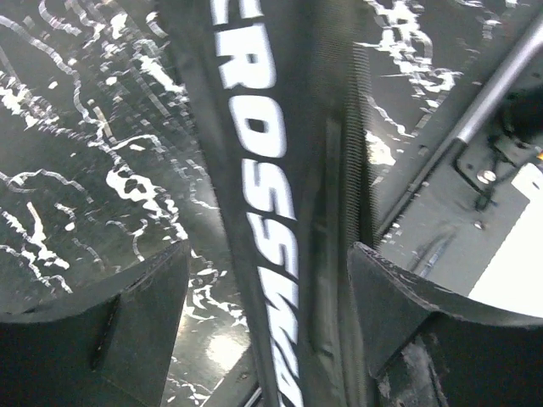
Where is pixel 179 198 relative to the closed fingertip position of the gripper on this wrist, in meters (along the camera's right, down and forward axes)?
(-0.085, -0.026, 0.158)

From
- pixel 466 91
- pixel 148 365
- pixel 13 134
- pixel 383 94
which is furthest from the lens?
pixel 466 91

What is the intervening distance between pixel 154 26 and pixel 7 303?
27.8cm

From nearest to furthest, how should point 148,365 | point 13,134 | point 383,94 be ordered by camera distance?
1. point 148,365
2. point 13,134
3. point 383,94

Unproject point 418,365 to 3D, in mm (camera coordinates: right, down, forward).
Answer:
(35, 38, 78)

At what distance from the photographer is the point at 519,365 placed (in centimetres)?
5.0

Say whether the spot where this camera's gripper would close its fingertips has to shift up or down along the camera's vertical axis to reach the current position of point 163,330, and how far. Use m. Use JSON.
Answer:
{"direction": "down", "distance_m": 0.024}

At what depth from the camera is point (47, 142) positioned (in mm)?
287

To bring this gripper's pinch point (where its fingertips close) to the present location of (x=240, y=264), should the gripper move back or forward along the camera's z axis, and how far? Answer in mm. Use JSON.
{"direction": "forward", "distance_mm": 155}

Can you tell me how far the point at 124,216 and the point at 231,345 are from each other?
156 mm

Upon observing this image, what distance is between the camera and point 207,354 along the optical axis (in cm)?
30.9

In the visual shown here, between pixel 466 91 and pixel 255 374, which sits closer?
pixel 255 374

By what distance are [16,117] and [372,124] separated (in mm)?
334

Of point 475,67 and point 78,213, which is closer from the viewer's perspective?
point 78,213

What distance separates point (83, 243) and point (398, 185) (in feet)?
1.03

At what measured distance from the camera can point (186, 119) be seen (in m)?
0.31

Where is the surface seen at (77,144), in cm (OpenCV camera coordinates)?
(-17.4, -5.5, 29.2)

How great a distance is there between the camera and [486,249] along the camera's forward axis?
36.5 centimetres

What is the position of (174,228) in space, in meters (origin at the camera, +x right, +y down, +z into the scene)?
(-0.091, 0.020, 0.306)

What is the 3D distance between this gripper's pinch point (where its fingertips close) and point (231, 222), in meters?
0.16

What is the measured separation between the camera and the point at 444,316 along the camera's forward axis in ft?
0.23

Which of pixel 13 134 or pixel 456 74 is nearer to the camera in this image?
pixel 13 134

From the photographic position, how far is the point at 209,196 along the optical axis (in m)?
0.31

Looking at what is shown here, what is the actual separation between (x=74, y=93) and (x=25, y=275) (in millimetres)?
164

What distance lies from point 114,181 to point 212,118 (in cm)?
10.5

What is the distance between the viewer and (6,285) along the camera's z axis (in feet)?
0.92

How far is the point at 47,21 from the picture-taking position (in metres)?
0.29
